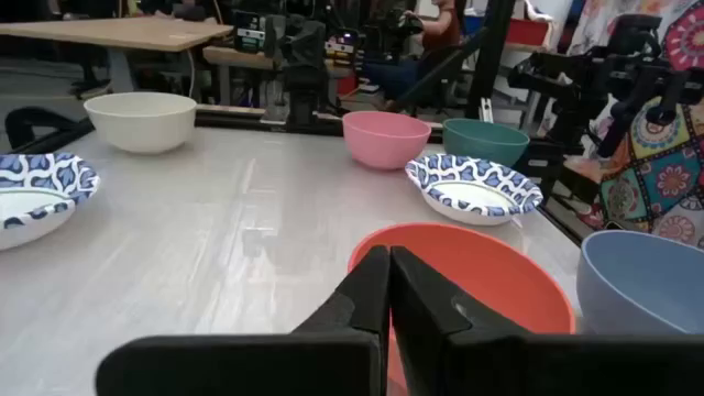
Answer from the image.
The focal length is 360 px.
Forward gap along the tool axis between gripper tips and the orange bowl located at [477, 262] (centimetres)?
approximately 17.4 cm
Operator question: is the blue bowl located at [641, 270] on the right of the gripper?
yes
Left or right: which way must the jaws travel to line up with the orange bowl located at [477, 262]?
right
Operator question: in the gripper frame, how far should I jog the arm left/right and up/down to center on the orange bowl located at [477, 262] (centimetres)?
9.5 cm to the right, 9.9 cm down
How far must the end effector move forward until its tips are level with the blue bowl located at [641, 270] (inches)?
approximately 7.7 in
